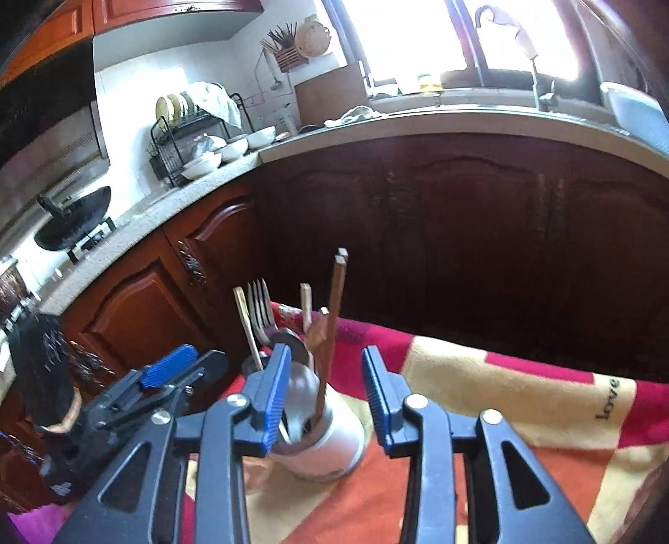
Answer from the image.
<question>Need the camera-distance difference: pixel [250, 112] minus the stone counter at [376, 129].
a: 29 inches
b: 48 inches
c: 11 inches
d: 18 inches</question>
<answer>a: 29 inches</answer>
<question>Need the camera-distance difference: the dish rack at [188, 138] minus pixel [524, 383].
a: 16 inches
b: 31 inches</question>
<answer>b: 31 inches</answer>
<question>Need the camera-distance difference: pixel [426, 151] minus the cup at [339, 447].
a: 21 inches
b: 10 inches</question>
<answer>b: 10 inches</answer>
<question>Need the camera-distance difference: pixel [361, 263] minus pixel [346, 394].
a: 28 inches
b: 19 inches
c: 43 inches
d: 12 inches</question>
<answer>b: 19 inches</answer>
